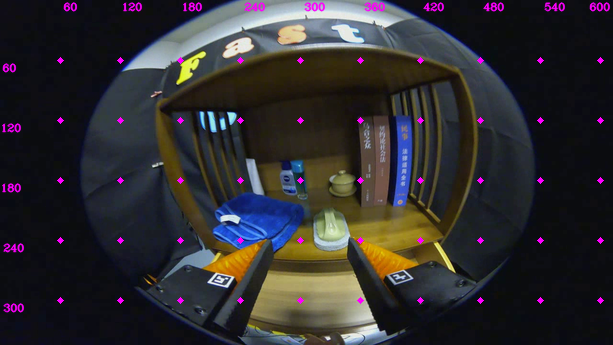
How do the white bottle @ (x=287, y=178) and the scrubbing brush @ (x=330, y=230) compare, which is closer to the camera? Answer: The scrubbing brush
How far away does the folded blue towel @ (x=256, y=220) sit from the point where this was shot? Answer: 308 mm
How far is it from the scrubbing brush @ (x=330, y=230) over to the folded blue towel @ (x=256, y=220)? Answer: 153 mm
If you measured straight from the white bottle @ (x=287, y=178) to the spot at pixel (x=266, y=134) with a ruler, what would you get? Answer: 192 mm
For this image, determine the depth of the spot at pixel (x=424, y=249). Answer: 260 mm
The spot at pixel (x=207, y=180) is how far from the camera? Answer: 315 mm
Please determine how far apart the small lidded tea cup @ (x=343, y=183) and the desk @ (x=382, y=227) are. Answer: 188 mm
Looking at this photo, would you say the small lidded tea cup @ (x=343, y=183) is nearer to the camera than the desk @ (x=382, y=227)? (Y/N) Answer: N
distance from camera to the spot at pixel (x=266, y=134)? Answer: 519 mm
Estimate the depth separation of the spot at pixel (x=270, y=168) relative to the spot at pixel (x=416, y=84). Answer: 337 mm
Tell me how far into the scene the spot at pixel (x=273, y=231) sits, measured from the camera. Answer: 293 mm
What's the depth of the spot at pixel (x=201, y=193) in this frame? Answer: 987 mm
